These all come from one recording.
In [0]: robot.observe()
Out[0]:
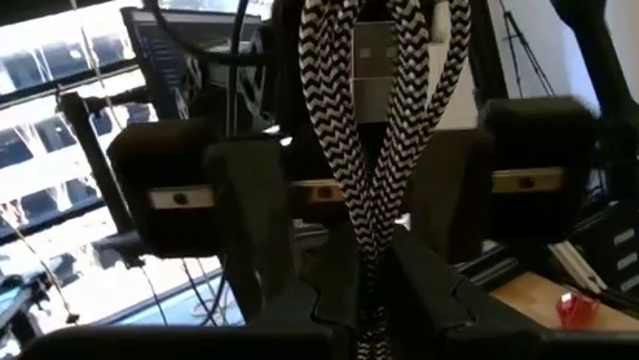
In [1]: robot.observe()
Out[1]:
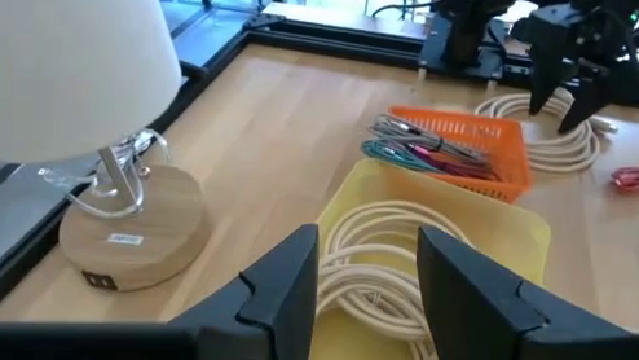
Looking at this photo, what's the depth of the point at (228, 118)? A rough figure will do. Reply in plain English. About 587 millimeters from the camera.
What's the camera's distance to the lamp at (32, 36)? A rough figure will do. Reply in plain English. Its depth is about 226 millimeters.
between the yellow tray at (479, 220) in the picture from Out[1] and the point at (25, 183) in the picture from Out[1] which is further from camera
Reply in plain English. The point at (25, 183) in the picture from Out[1], it's more distant.
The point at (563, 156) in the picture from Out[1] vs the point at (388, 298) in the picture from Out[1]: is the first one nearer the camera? Nope.
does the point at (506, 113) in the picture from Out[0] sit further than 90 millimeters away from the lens Yep.
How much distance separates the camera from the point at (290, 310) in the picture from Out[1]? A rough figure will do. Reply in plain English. 71 millimeters from the camera.
